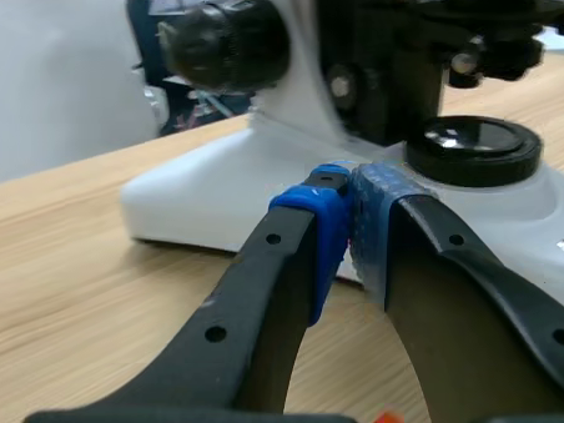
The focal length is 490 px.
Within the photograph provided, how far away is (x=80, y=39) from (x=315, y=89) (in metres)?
1.12

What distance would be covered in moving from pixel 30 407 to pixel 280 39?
212mm

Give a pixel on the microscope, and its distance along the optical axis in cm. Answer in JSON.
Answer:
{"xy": [429, 110], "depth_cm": 25.1}

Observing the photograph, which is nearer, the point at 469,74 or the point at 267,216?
the point at 267,216

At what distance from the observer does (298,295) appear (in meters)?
0.10

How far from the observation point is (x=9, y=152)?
116.3cm

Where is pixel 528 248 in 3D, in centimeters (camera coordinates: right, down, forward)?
(10.1, 1.5, 19.6)

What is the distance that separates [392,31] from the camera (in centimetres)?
21.5

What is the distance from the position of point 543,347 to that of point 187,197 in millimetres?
244

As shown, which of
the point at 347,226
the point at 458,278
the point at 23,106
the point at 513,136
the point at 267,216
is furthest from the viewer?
the point at 23,106

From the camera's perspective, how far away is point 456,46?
0.19 metres

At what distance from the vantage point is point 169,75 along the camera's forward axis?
1.21m

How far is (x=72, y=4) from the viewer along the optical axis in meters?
1.16

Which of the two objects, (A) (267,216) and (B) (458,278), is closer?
(B) (458,278)

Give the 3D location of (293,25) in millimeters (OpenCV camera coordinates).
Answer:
(6, -99, 257)

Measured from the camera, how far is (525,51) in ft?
0.61

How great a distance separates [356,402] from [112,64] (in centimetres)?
125.2

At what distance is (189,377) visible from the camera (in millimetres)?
63
